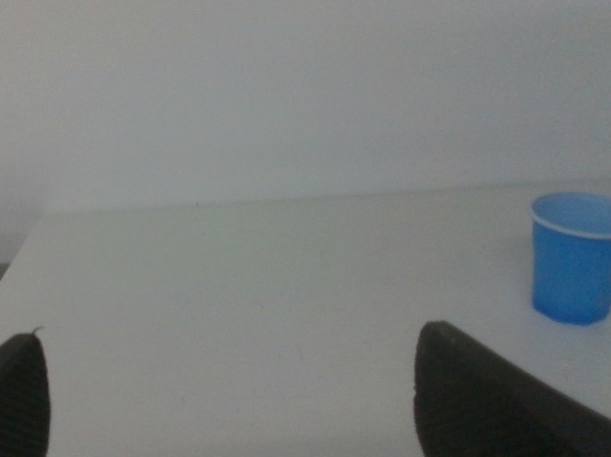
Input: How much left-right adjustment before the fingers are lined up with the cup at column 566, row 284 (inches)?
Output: 9.2 inches to the right, roughly.
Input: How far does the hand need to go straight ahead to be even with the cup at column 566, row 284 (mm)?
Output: Roughly 258 millimeters.
